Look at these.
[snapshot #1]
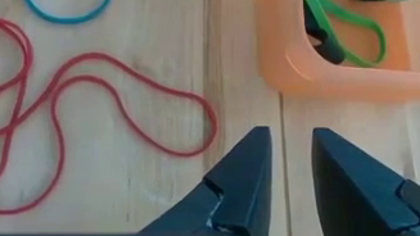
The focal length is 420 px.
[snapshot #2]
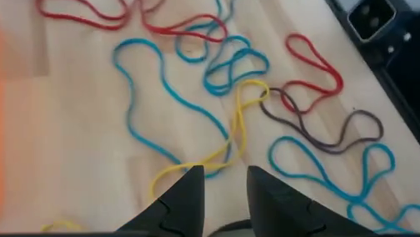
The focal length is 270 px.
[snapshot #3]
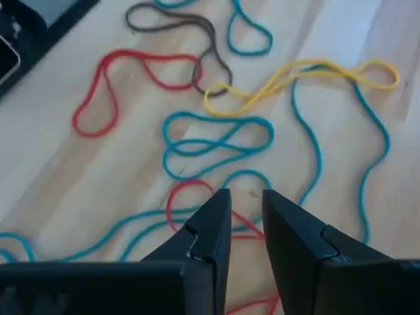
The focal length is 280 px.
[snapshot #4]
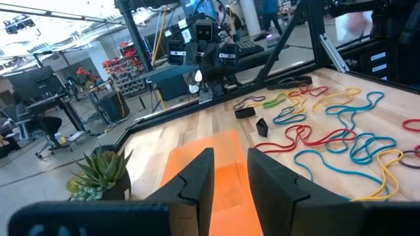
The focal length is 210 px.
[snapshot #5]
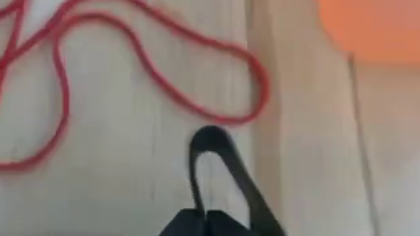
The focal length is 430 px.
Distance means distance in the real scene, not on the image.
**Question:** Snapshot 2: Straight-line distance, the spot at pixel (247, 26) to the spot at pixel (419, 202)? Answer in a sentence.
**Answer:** The actual distance between the spot at pixel (247, 26) and the spot at pixel (419, 202) is close to 22.9 cm.

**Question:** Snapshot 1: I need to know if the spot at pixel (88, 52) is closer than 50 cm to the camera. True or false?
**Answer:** True

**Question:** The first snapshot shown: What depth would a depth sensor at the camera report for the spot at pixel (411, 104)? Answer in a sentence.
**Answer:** Measured from the camera, the spot at pixel (411, 104) is 25.7 cm away.

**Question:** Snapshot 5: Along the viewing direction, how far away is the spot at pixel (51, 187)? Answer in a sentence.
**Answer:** From where the picture was taken, the spot at pixel (51, 187) is about 12.8 cm away.

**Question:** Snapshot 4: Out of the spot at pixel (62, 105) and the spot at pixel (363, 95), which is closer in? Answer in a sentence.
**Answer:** Weighing the spot at pixel (62, 105) against the spot at pixel (363, 95) for camera distance, the nearer is the spot at pixel (363, 95).

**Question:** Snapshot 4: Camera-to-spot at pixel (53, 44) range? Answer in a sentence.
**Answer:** The z-distance from the camera to the spot at pixel (53, 44) is 394.3 cm.

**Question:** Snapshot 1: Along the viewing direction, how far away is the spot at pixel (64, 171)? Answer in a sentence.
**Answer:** The range from the camera to the spot at pixel (64, 171) is 19.9 cm.

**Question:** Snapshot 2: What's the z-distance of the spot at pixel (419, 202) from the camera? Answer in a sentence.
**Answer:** The spot at pixel (419, 202) lies at roughly 23.4 cm from the camera.

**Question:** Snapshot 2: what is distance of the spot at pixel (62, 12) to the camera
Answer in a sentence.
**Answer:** The range from the camera to the spot at pixel (62, 12) is 23.9 cm.

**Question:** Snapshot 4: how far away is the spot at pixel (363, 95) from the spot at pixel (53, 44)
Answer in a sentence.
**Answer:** The spot at pixel (53, 44) and the spot at pixel (363, 95) are 498.6 cm apart.

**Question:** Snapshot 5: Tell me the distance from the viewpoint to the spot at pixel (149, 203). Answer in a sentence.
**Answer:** Relative to the camera, the spot at pixel (149, 203) sits at a depth of 13.5 cm.

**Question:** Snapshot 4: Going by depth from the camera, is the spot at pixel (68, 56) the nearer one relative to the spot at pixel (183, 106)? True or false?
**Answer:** False

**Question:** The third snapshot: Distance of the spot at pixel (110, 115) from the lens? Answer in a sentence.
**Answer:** Looking through the camera, the spot at pixel (110, 115) is about 20.6 cm away.

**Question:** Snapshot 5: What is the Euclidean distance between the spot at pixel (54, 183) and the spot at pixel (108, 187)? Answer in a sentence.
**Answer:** The spot at pixel (54, 183) and the spot at pixel (108, 187) sit about 1.7 cm from each other.

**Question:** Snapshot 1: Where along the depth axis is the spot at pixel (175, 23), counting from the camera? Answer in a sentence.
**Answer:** The spot at pixel (175, 23) lies at roughly 22.8 cm from the camera.

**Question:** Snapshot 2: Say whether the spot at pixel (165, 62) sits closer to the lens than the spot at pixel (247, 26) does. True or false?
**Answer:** True

